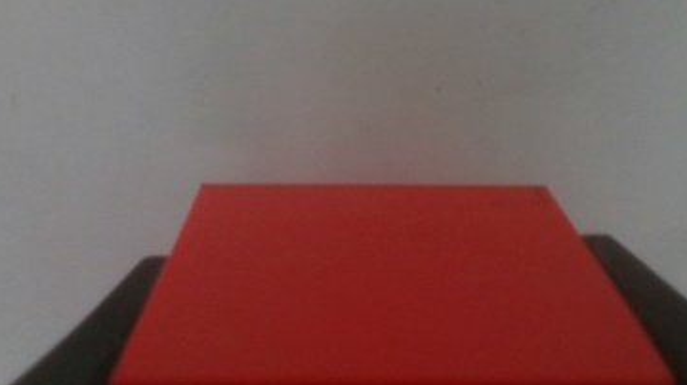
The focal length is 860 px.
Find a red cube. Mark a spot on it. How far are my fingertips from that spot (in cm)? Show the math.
Where the fingertips would meet: pixel (385, 322), depth ~ 11.9 cm
Red cube: pixel (388, 313), depth ~ 9.7 cm
Forward = object depth - fingertip depth = 9.7 - 11.9 = -2.2 cm
Right of the fingertips ~ 0.0 cm
Down from the fingertips ~ -0.7 cm
Straight-line distance = sqrt(forward**2 + right**2 + down**2) = sqrt((-2.2)**2 + 0.0**2 + (-0.7)**2) = 2.3 cm
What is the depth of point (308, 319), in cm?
9.5
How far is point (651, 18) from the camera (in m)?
0.154
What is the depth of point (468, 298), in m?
0.101
